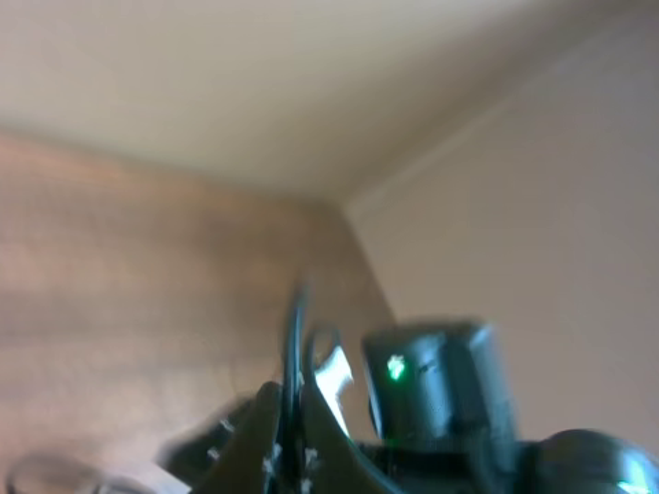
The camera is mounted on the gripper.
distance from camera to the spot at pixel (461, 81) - 28.6 inches
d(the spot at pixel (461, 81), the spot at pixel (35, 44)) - 23.4 inches
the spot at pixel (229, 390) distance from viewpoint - 21.0 inches
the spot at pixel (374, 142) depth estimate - 30.5 inches
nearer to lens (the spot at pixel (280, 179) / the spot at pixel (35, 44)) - the spot at pixel (35, 44)
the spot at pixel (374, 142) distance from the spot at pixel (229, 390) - 18.6 inches
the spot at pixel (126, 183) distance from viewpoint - 23.1 inches
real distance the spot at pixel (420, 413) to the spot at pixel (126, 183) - 19.8 inches
